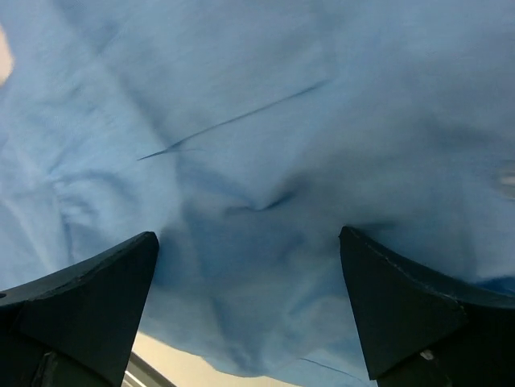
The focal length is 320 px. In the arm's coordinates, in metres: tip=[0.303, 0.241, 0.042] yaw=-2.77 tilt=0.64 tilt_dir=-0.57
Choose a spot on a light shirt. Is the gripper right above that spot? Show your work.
Light shirt: pixel (257, 121)
Where the gripper would land: (255, 229)
Gap right in the image ≈ 0.002 m
Gap up in the image ≈ 0.052 m
Image right, in the arm's axes = (cos(yaw), sin(yaw)) = (cos(-2.77), sin(-2.77)) = (-0.932, -0.363)
Image up, in the arm's axes = (-sin(yaw), cos(yaw)) = (0.363, -0.932)
Move = gap right × image right + gap up × image up = 0.002 × (-0.932, -0.363) + 0.052 × (0.363, -0.932) = (0.017, -0.049) m
New position = tip + move = (0.303, 0.241) + (0.017, -0.049) = (0.320, 0.192) m
Distance to move = √(0.017² + (-0.049)²) = 0.052 m
Lined up (within 0.02 m)? 0.052 ≥ 0.02, so no
